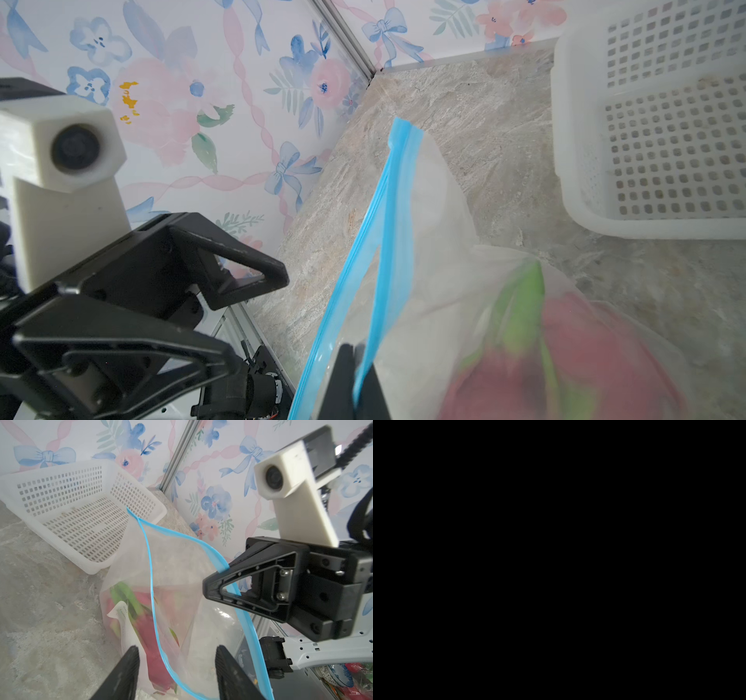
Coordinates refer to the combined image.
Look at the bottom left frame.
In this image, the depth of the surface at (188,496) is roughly 78.2 centimeters.
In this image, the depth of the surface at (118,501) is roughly 56.3 centimeters.
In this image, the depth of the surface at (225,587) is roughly 14.9 centimeters.
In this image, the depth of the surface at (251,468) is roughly 60.3 centimeters.
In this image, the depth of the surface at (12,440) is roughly 35.0 centimeters.
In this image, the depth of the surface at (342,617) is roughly 12.1 centimeters.
